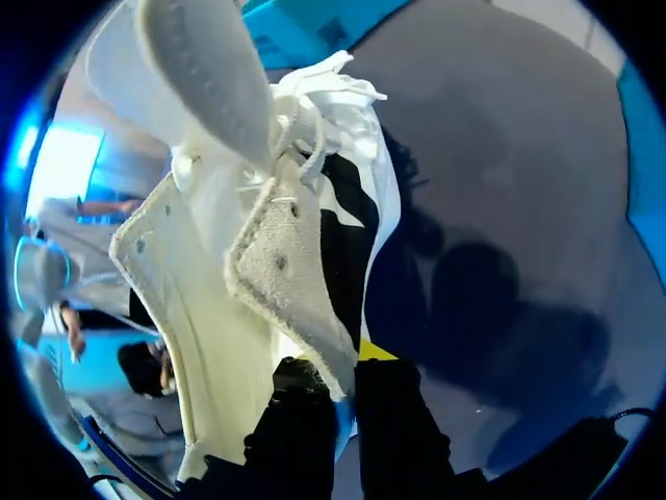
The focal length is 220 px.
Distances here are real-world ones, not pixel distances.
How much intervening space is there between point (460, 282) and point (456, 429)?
0.474 ft

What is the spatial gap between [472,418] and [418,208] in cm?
19.9

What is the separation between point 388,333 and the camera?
0.18 meters

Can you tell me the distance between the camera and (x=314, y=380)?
63mm

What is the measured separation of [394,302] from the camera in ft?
0.58

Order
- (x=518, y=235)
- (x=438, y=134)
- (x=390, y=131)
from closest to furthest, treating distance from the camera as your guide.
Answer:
(x=518, y=235) → (x=438, y=134) → (x=390, y=131)

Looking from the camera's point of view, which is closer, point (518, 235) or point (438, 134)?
point (518, 235)

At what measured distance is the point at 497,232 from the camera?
0.471 feet

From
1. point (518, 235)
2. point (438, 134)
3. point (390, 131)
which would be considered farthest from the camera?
point (390, 131)

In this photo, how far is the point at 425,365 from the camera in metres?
0.16

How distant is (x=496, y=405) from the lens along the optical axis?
12.7 centimetres

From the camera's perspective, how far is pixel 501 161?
14.1 cm

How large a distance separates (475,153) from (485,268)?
0.10 metres

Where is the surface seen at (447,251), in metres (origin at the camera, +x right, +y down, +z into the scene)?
(0.079, -0.004, 0.161)

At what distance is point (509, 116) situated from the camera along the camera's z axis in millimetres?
134

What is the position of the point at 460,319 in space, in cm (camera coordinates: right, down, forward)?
(8.9, 5.0, 15.3)

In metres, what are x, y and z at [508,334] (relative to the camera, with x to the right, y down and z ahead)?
(0.129, 0.063, 0.134)

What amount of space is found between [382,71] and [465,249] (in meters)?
0.23

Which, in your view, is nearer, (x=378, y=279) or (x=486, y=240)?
(x=486, y=240)

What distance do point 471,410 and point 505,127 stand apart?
10.22 inches

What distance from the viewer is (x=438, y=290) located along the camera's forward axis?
163 millimetres

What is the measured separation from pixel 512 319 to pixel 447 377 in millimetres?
72

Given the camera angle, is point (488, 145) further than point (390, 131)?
No
